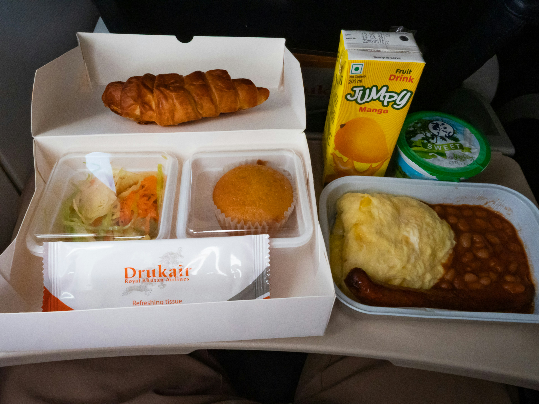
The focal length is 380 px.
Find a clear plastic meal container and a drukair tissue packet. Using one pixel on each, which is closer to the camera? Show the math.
Clear plastic meal container: at (94, 198), depth ≈ 26.0 cm
Drukair tissue packet: at (155, 271), depth ≈ 21.7 cm
Comparison: 21.7 < 26.0
Closer: drukair tissue packet
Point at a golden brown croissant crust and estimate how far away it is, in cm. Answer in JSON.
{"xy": [180, 96], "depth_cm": 27.5}
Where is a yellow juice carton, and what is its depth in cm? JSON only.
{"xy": [369, 101], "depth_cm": 24.4}
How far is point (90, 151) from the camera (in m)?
0.281
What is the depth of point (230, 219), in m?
0.254
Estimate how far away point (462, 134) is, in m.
0.282
